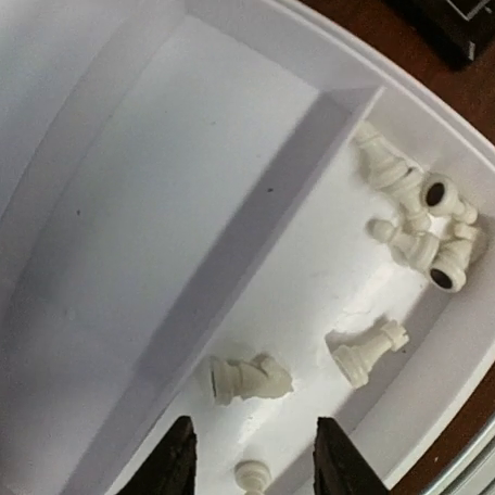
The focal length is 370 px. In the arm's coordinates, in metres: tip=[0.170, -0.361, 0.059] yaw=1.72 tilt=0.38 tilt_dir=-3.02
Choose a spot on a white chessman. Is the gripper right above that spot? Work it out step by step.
White chessman: pixel (258, 378)
Where the gripper would land: (255, 374)
Error right in the picture ≈ 0.002 m
Error up in the picture ≈ -0.001 m
Picture right, in the arm's axes = (cos(yaw), sin(yaw)) = (cos(1.72), sin(1.72)) = (-0.149, 0.989)
Picture up, in the arm's axes = (-sin(yaw), cos(yaw)) = (-0.989, -0.149)
Move = error right × picture right + error up × picture up = 0.002 × (-0.149, 0.989) + (-0.001) × (-0.989, -0.149) = (0.001, 0.002) m
New position = tip + move = (0.170, -0.361) + (0.001, 0.002) = (0.171, -0.359) m
Distance to move = √(0.001² + 0.002²) = 0.002 m
Lined up (within 0.02 m)? 0.002 < 0.02, so yes
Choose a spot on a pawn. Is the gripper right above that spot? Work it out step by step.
Pawn: pixel (418, 248)
Where the gripper would land: (255, 374)
Error right in the picture ≈ 0.059 m
Error up in the picture ≈ 0.051 m
Picture right, in the arm's axes = (cos(yaw), sin(yaw)) = (cos(1.72), sin(1.72)) = (-0.149, 0.989)
Picture up, in the arm's axes = (-sin(yaw), cos(yaw)) = (-0.989, -0.149)
Move = error right × picture right + error up × picture up = 0.059 × (-0.149, 0.989) + 0.051 × (-0.989, -0.149) = (-0.059, 0.051) m
New position = tip + move = (0.170, -0.361) + (-0.059, 0.051) = (0.111, -0.310) m
Distance to move = √((-0.059)² + 0.051²) = 0.078 m
Lined up (within 0.02 m)? 0.078 ≥ 0.02, so no
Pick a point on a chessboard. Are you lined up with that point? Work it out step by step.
Chessboard: pixel (458, 11)
Where the gripper would land: (255, 374)
Error right in the picture ≈ 0.085 m
Error up in the picture ≈ 0.150 m
Picture right, in the arm's axes = (cos(yaw), sin(yaw)) = (cos(1.72), sin(1.72)) = (-0.149, 0.989)
Picture up, in the arm's axes = (-sin(yaw), cos(yaw)) = (-0.989, -0.149)
Move = error right × picture right + error up × picture up = 0.085 × (-0.149, 0.989) + 0.150 × (-0.989, -0.149) = (-0.161, 0.062) m
New position = tip + move = (0.170, -0.361) + (-0.161, 0.062) = (0.009, -0.299) m
Distance to move = √((-0.161)² + 0.062²) = 0.173 m
Lined up (within 0.02 m)? 0.173 ≥ 0.02, so no
